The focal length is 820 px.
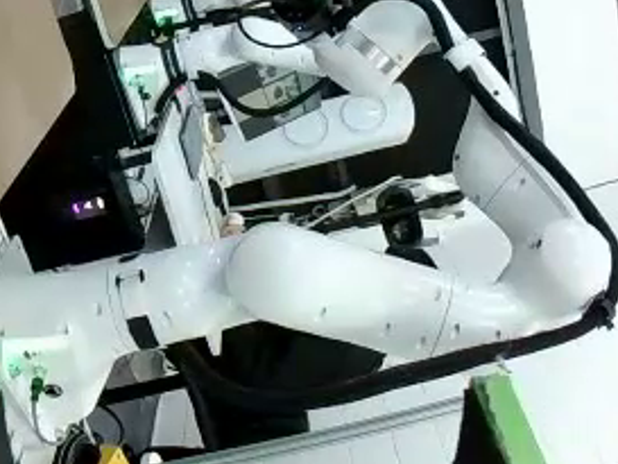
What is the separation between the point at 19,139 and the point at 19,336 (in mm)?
244

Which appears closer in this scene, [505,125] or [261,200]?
[505,125]

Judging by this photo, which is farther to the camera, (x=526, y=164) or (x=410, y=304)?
(x=526, y=164)

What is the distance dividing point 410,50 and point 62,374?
1.921ft

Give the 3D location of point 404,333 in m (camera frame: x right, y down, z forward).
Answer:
(0.102, 0.109, 0.868)

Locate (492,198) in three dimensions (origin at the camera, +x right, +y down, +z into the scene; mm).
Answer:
(223, -39, 981)

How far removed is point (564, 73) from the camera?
15.443ft

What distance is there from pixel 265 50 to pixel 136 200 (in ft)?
2.011

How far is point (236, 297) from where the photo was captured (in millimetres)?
879

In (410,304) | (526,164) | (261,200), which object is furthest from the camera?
(261,200)

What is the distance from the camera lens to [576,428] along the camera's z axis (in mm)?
3212

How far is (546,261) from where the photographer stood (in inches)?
34.56

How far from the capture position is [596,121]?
15.888 feet

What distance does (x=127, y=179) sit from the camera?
7.425 feet

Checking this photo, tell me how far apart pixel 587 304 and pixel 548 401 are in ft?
8.885

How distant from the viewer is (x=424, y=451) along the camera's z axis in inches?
136.50

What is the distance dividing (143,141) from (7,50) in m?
1.239

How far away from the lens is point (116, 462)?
3.365 ft

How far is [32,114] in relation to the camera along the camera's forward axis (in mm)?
808

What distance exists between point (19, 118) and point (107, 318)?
254 millimetres

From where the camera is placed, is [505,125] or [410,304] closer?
[410,304]

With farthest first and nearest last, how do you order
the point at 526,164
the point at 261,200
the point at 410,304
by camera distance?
the point at 261,200, the point at 526,164, the point at 410,304

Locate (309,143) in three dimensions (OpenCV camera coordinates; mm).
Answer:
(2, -487, 4521)
